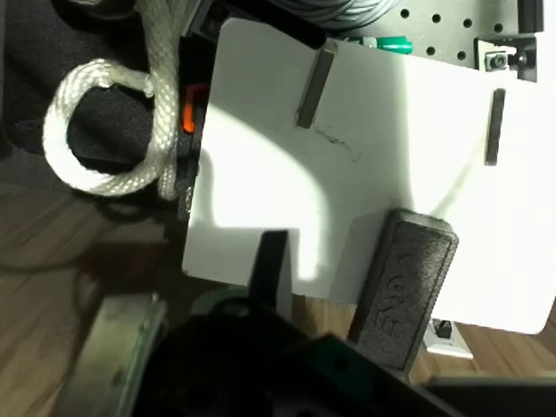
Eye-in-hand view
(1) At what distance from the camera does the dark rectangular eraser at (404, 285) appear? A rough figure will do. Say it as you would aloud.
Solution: four hundred thirty-three millimetres
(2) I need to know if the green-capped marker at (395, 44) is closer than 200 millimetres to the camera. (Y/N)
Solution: N
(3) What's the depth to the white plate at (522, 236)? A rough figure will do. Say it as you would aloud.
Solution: four hundred forty-six millimetres
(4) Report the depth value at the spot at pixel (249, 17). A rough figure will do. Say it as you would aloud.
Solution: four hundred twenty millimetres
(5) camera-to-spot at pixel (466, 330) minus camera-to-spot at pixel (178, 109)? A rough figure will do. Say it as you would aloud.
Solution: six hundred seventy-two millimetres
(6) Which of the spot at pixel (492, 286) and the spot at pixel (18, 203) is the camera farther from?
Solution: the spot at pixel (18, 203)
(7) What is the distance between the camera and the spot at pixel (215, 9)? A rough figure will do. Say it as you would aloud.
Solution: four hundred twenty millimetres
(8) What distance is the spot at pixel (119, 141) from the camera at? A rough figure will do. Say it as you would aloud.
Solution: four hundred ninety-three millimetres
